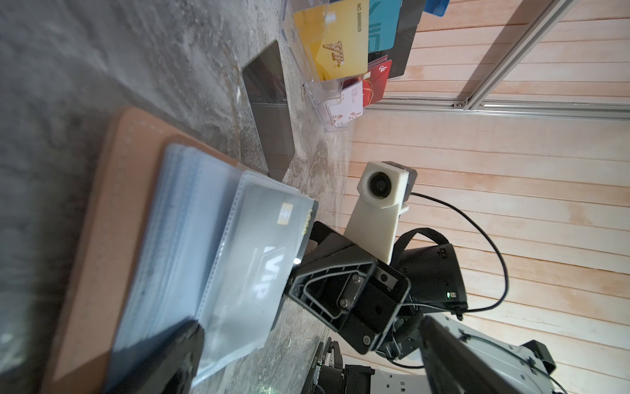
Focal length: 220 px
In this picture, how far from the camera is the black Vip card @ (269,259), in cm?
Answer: 11.9 cm
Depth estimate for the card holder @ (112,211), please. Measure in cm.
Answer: 5.6 cm
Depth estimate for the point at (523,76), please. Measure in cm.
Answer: 62.2 cm
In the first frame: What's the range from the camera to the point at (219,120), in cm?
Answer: 10.5 cm
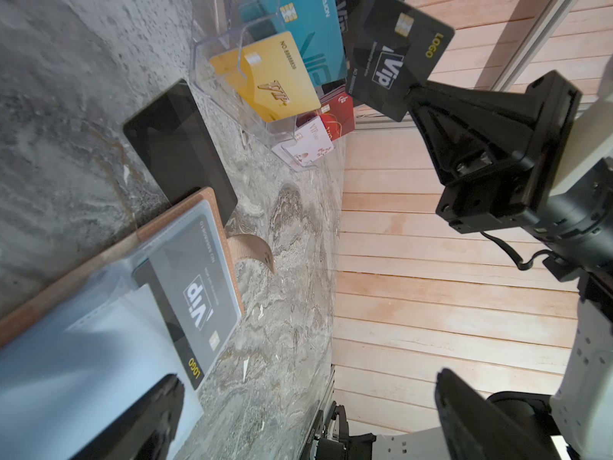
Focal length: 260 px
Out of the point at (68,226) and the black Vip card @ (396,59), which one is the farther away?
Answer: the black Vip card @ (396,59)
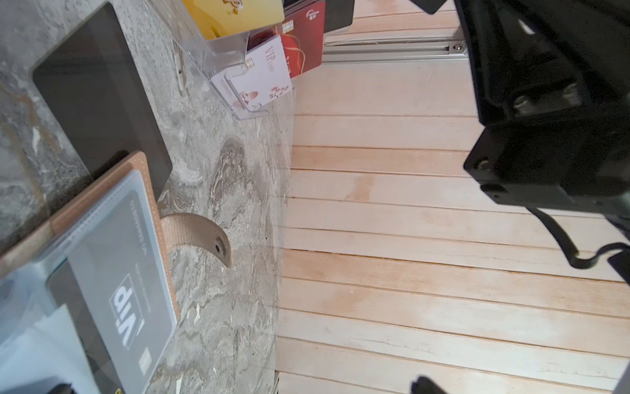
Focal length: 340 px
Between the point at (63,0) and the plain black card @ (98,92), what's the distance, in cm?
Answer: 3.1 cm
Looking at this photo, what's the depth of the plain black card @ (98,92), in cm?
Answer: 11.8 cm
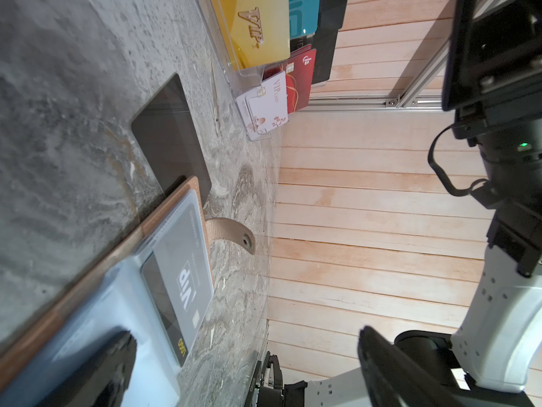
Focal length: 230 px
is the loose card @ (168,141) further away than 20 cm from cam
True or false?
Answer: false
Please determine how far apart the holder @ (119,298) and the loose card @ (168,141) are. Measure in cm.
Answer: 8.0 cm
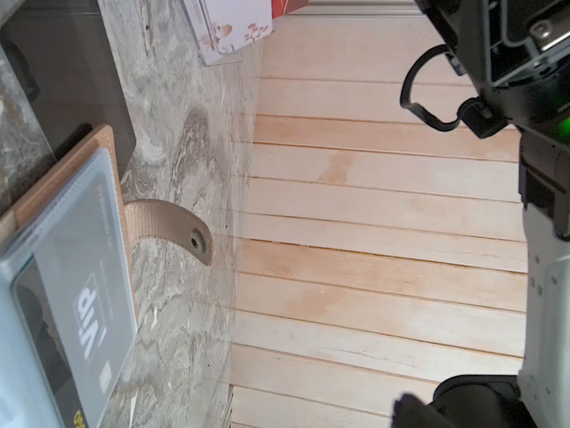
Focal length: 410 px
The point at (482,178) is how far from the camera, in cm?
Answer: 85.8 cm
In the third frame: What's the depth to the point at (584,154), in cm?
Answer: 17.4 cm
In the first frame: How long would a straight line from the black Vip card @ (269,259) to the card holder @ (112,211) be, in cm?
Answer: 7.4 cm
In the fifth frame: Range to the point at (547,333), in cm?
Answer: 35.5 cm
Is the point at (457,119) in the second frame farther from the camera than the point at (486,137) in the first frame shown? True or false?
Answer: false
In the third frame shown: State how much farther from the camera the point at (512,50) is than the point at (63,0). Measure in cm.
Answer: 9.4 cm
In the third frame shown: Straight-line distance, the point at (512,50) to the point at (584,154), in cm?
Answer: 5.6 cm
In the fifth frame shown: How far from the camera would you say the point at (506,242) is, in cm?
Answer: 86.2 cm
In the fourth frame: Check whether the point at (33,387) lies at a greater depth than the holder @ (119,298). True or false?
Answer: false
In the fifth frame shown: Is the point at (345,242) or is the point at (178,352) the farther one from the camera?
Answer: the point at (345,242)
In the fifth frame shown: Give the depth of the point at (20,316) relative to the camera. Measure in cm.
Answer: 9.5 cm
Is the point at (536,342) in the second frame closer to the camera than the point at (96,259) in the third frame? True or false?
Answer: false
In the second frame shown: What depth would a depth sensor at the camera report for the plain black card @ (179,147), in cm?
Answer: 14.8 cm
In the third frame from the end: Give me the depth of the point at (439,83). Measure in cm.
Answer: 85.9 cm
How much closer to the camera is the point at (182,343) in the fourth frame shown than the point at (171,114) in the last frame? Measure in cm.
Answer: 9.5 cm
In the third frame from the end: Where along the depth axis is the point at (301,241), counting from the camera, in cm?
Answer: 84.2 cm
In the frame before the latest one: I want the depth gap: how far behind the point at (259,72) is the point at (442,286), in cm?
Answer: 55.3 cm
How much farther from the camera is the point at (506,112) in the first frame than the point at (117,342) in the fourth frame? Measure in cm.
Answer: 65.3 cm
